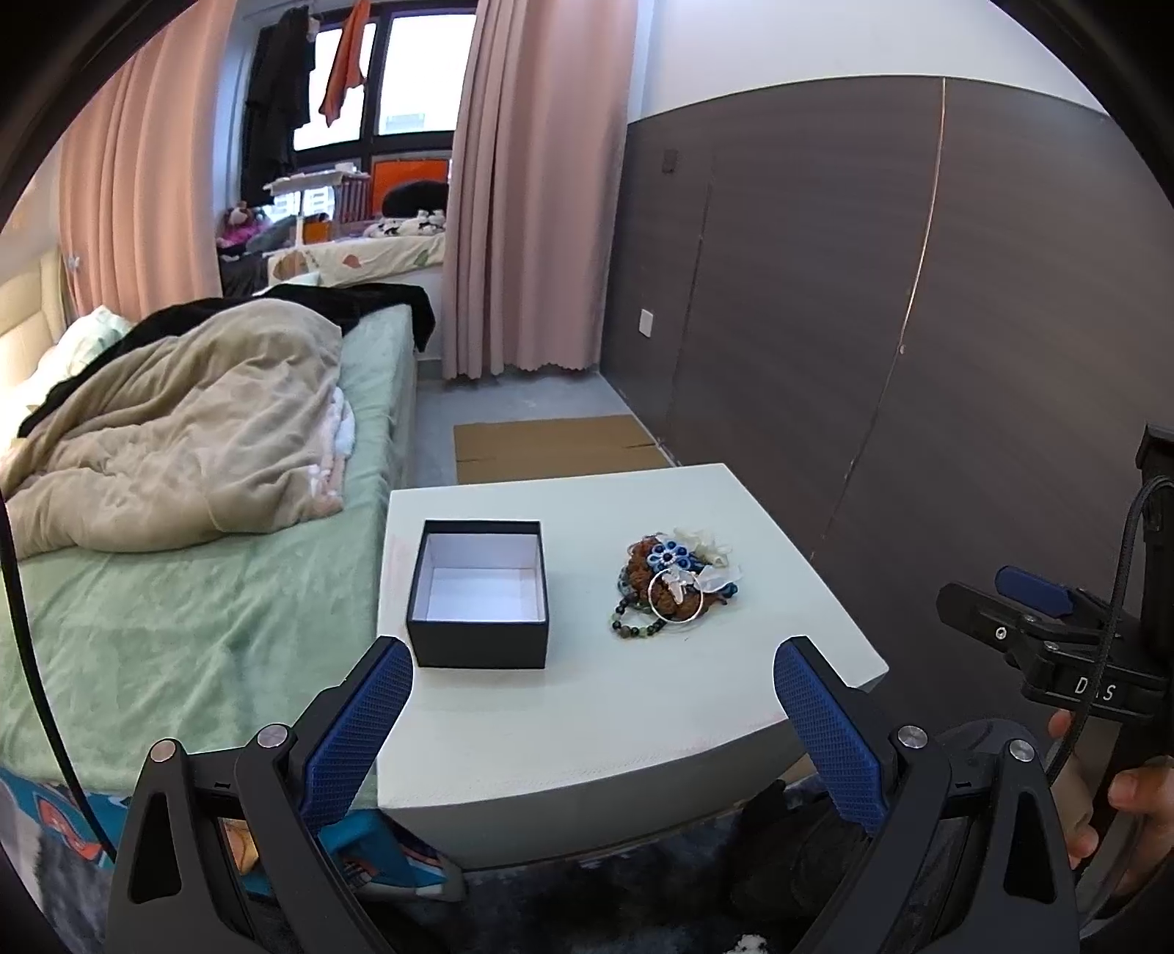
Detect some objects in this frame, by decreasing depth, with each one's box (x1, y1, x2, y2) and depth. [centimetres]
- brown cardboard sheet: [454, 415, 670, 484], 142.4 cm
- black blanket: [18, 283, 435, 437], 106.3 cm
- brown scrunchie: [627, 536, 726, 622], 40.9 cm
- black open box: [406, 520, 549, 669], 39.0 cm

